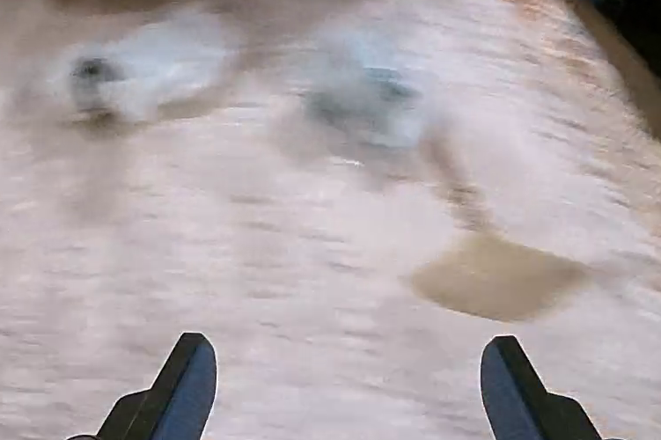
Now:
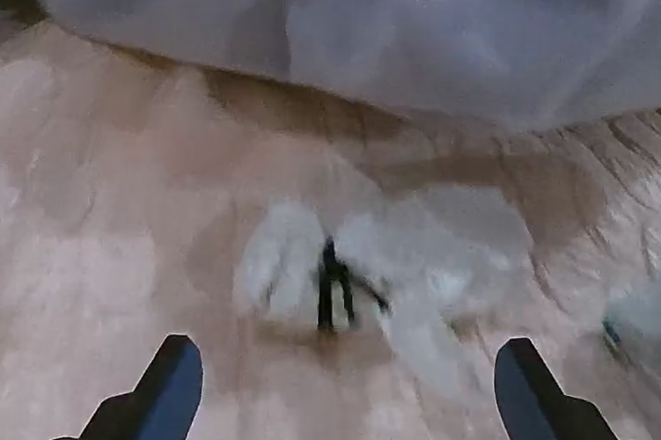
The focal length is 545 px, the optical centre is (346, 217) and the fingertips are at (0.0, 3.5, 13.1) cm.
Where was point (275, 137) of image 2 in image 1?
[92, 18]
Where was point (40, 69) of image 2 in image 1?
out of view
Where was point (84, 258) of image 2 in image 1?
out of view
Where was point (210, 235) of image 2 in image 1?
[40, 78]
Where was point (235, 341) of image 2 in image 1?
[47, 134]
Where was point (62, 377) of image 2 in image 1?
out of view
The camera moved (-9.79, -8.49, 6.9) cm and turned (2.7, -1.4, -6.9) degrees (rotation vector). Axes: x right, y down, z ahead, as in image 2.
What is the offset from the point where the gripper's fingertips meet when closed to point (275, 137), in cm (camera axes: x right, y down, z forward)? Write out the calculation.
Match in image 1: (92, 18)
Lens distortion: too large to triangulate
Depth ≈ 20.6 cm
Right of the camera = (x - centre x) × depth / focal length = (275 - 346) × 20.6 / 545 = -2.7 cm
Down from the camera = (y - centre y) × depth / focal length = (137 - 217) × 20.6 / 545 = -3.0 cm
Offset = (right, down, depth) - fingertips = (-2.7, -3.0, 20.6) - (0.0, 3.5, 13.1) = (-2.7, -6.5, 7.5) cm
If I closed now, would that point be between the fingertips? no
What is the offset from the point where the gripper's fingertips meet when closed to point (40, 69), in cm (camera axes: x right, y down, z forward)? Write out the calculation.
Match in image 1: out of view, so can't triangulate
Depth ≈ 17.9 cm
Right of the camera ≈ -11.7 cm
Down from the camera ≈ -5.6 cm
Offset = (right, down, depth) - fingertips = (-11.7, -5.6, 17.9) - (0.0, 3.5, 13.1) = (-11.7, -9.1, 4.8) cm
If I closed now, would that point be between the fingertips? no
